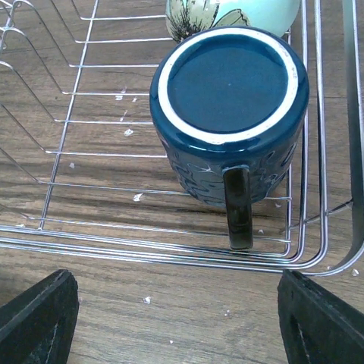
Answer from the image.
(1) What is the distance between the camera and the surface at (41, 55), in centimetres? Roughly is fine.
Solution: 34 cm
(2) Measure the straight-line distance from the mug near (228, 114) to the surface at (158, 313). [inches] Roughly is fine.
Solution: 6 in
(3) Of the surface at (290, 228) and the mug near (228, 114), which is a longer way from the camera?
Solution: The surface at (290, 228)
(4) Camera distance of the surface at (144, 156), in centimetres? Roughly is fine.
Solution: 27 cm
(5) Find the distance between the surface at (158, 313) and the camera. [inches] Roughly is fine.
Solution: 9 in
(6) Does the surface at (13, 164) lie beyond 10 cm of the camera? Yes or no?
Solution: Yes
